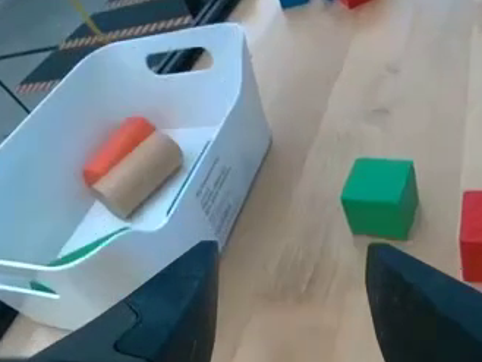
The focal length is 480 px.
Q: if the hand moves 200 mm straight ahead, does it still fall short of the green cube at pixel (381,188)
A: No.
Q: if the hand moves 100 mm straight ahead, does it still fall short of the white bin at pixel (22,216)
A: Yes.
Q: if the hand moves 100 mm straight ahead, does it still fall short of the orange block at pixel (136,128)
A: Yes.
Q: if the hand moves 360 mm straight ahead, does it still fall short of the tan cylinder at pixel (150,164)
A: No.
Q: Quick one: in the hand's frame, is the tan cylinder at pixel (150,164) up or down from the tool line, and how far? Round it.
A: It's 0.04 m down in the gripper's frame.
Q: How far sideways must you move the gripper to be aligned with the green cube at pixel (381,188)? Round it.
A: Something like 0.05 m right.
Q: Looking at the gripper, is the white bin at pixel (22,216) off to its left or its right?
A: Easy: left.
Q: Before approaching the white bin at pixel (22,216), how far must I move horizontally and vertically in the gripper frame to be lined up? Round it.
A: The gripper should go 0.16 m left and 0.07 m down.
